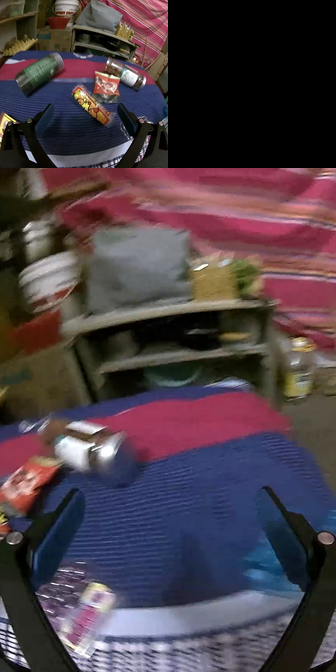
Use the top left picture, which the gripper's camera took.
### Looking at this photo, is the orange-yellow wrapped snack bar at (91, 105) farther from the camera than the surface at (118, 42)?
No.

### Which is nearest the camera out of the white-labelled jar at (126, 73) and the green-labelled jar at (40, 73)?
The green-labelled jar.

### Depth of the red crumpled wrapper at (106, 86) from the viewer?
19.6 cm.

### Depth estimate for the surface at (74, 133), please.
12.8 cm.

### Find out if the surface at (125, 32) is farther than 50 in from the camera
No.

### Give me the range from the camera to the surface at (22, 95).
15.2 cm.

